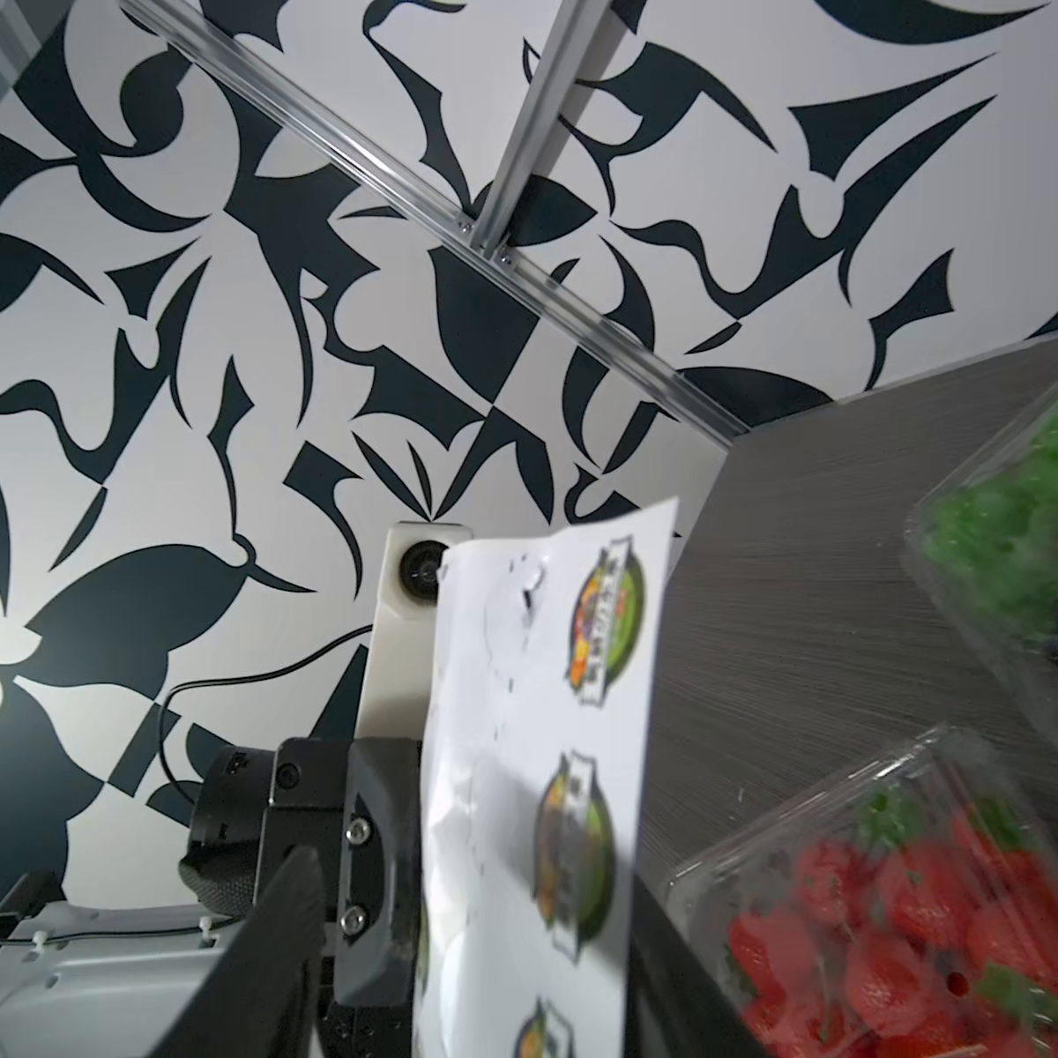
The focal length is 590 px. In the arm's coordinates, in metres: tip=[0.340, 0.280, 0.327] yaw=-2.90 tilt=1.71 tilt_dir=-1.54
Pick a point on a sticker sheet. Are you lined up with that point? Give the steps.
Sticker sheet: pixel (567, 747)
Spot straight below the gripper: right of the picture
Error right in the picture ≈ 0.033 m, ignoring height (the point only appears left of the landing spot because of the viewpoint)
Error up in the picture ≈ -0.020 m
Picture right, in the arm's axes = (cos(yaw), sin(yaw)) = (cos(-2.90), sin(-2.90)) = (-0.971, -0.239)
Picture up, in the arm's axes = (-sin(yaw), cos(yaw)) = (0.239, -0.971)
Move = error right × picture right + error up × picture up = 0.033 × (-0.971, -0.239) + (-0.020) × (0.239, -0.971) = (-0.037, 0.012) m
Goal = tip + move = (0.340, 0.280) + (-0.037, 0.012) = (0.303, 0.292) m
Distance to move = √((-0.037)² + 0.012²) = 0.039 m
Lined up (within 0.02 m)? 0.039 ≥ 0.02, so no
